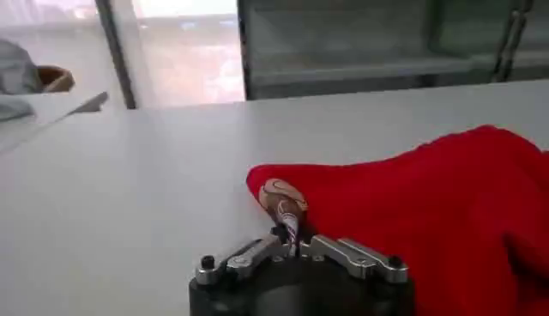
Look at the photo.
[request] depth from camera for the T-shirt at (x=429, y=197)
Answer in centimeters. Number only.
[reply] 26.0
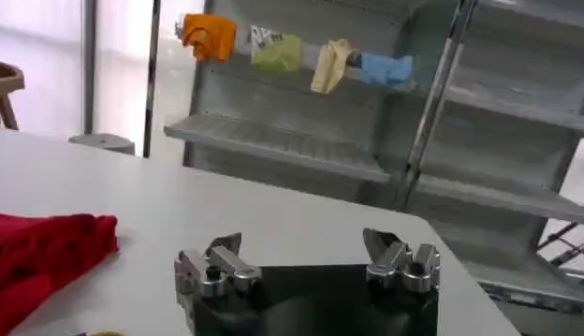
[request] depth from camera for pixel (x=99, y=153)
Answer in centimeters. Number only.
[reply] 65.3
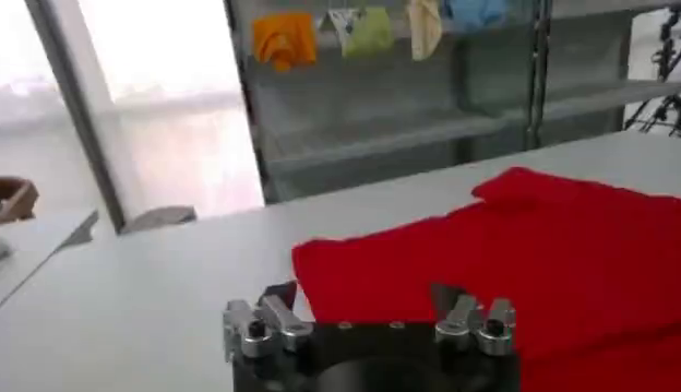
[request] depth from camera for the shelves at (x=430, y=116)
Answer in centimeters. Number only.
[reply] 149.9
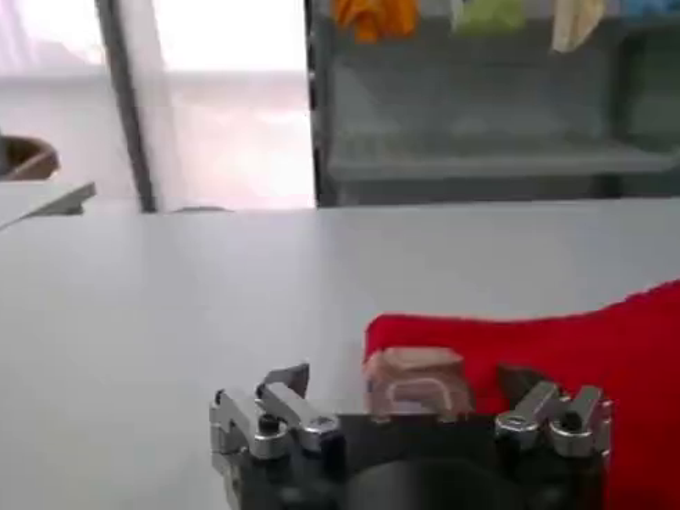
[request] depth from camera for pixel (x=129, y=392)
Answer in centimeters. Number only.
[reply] 28.6
